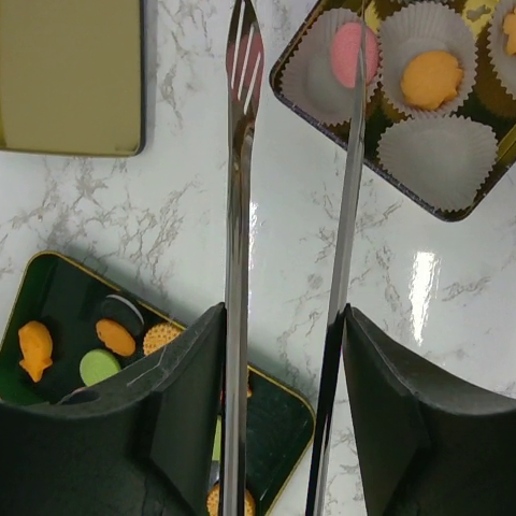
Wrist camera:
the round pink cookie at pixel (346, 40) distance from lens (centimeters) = 31
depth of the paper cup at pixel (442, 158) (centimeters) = 30
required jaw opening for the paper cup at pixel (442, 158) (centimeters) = 8
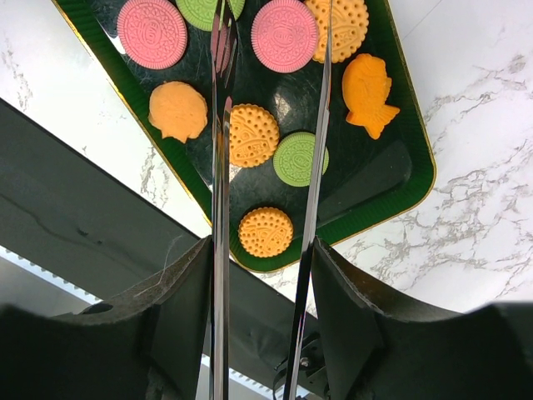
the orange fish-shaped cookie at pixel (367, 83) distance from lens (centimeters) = 23
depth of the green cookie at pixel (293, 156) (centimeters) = 26
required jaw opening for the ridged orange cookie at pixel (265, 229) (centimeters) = 5
